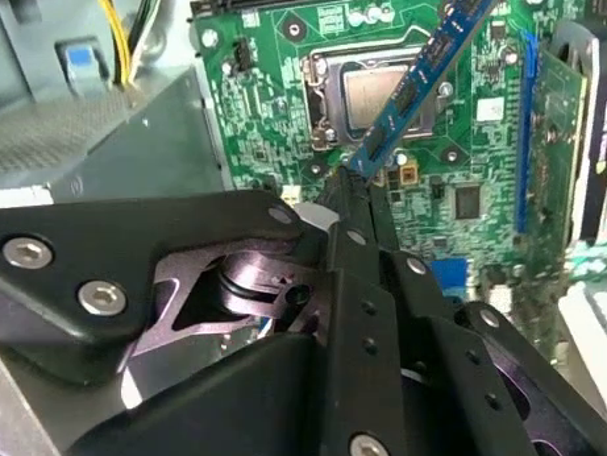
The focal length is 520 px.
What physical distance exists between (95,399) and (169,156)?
0.598ft

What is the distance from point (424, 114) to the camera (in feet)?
0.881

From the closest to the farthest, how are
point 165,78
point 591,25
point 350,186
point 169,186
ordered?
point 350,186, point 591,25, point 169,186, point 165,78

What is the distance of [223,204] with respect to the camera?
0.365 ft

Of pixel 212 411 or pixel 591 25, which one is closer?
pixel 212 411

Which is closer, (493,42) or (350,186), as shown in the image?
(350,186)

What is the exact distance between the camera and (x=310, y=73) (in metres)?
0.267

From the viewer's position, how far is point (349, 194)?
15.3cm

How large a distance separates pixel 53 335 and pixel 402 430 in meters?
0.049

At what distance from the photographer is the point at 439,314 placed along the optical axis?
115mm

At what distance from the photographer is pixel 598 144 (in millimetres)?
200

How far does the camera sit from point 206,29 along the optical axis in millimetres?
264

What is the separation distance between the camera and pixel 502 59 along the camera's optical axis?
25.5 centimetres

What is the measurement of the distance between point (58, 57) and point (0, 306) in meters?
0.262

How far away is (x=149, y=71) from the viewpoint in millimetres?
283

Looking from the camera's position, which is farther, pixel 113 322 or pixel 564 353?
pixel 564 353

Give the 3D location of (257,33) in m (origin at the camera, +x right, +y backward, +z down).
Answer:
(-0.023, -0.262, -0.097)

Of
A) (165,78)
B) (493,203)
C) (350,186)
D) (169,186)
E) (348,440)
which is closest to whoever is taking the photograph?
(348,440)

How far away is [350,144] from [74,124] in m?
0.136

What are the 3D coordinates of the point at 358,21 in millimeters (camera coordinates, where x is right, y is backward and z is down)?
(27, -252, -99)

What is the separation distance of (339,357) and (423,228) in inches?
9.42

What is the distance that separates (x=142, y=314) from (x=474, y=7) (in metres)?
0.150

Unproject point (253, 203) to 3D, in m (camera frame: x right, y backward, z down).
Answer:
(-0.011, -0.118, -0.005)
